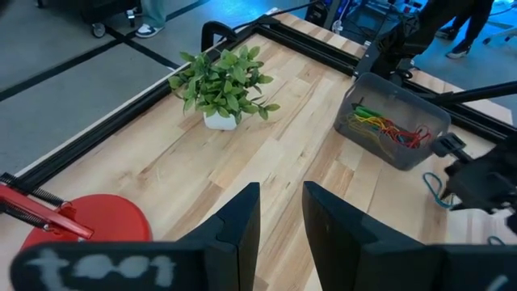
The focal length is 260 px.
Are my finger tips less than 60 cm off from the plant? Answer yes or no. Yes.
